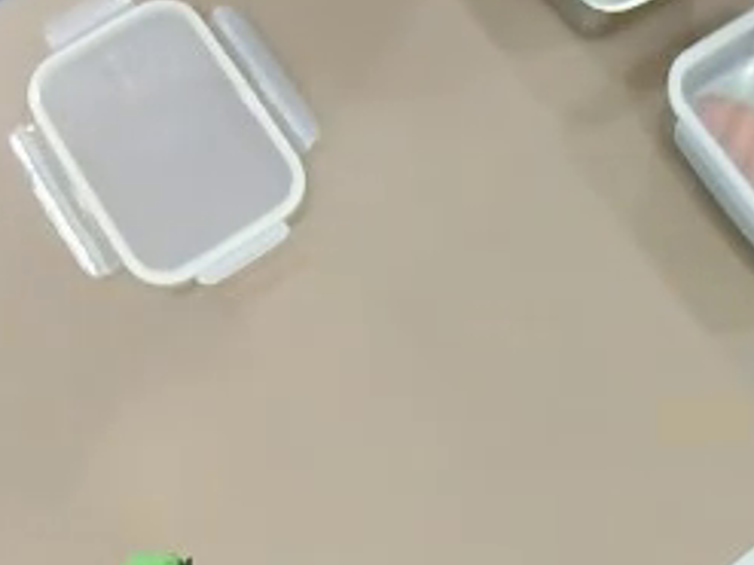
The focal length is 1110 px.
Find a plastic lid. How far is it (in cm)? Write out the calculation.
Position in the image: (181, 166)
Opposite edges: (80, 204), (250, 90)
Size in the image = sqrt((250 - 80)**2 + (204 - 90)**2) = 205 px
True size ~ 13.4 cm
Depth = focal length * true size / size in the image = 1110 * 13.4 / 205 = 72.6 cm
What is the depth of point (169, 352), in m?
0.661
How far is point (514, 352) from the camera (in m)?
0.692
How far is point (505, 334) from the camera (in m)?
0.695
